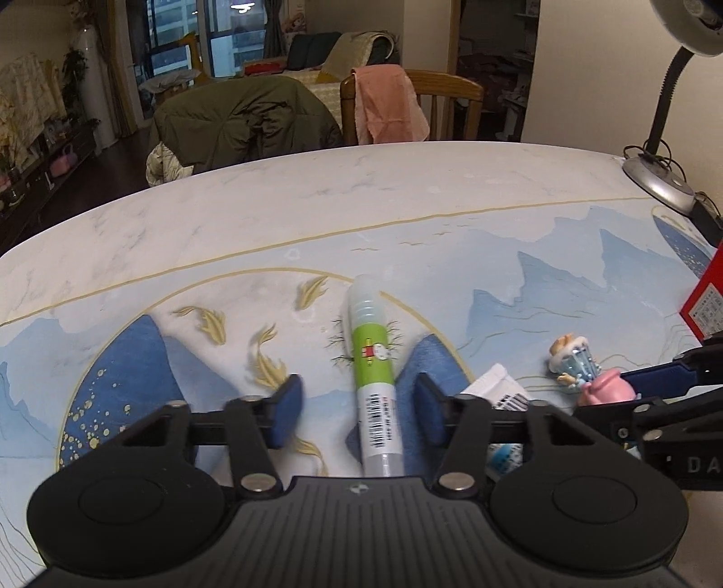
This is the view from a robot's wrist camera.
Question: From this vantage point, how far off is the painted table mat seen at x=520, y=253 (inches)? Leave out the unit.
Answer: 9.9

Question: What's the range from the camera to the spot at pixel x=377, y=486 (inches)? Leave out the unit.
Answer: 2.4

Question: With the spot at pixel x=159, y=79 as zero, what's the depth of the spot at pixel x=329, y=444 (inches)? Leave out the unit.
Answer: -79.2

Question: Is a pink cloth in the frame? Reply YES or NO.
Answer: YES

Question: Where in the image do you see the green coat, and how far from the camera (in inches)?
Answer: x=240, y=122, 34.7 in

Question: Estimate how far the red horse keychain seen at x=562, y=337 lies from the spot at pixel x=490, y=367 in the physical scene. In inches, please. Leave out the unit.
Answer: not in the image

